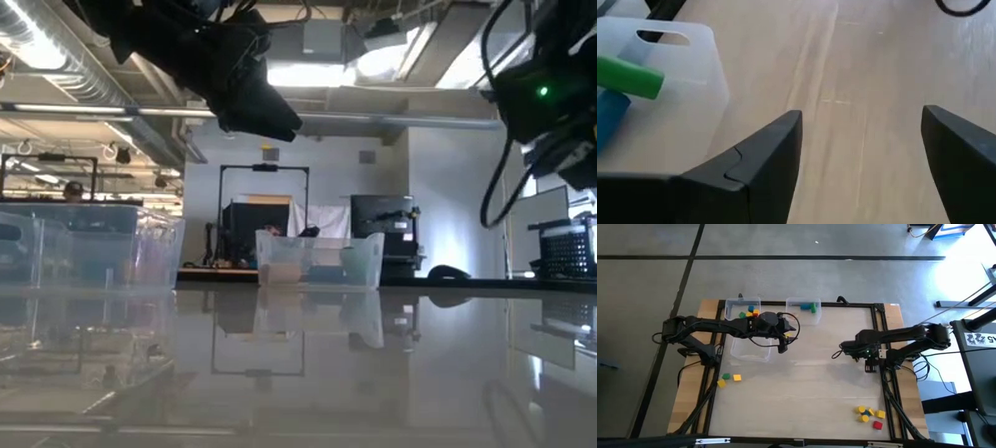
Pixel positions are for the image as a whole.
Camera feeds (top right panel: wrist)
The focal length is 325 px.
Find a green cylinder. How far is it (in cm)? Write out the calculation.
Position in the image: (626, 76)
Edges: (622, 92), (630, 61)
Size in pixels = sqrt((630 - 622)**2 + (92 - 61)**2) = 32 px
Actual size ~ 3.0 cm
Depth = focal length * actual size / size in pixels = 325 * 3.0 / 32 = 30.5 cm
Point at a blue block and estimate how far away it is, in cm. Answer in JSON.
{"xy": [597, 123], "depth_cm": 29.9}
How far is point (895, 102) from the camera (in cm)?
32.4
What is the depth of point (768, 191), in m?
0.067
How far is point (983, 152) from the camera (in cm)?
7.1
